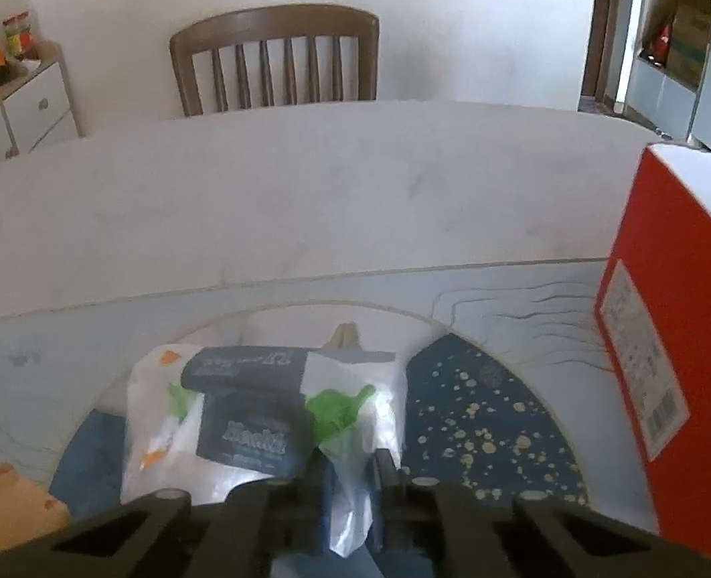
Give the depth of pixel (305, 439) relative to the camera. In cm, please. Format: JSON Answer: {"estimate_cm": 13.5}
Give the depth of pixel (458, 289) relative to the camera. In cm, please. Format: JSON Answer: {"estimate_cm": 29.2}
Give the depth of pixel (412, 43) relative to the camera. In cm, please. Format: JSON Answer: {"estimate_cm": 108.1}
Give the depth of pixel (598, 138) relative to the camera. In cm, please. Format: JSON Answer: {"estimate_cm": 47.8}
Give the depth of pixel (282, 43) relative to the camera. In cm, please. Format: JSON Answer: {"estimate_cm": 103.9}
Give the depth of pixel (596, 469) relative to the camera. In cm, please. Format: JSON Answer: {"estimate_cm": 19.8}
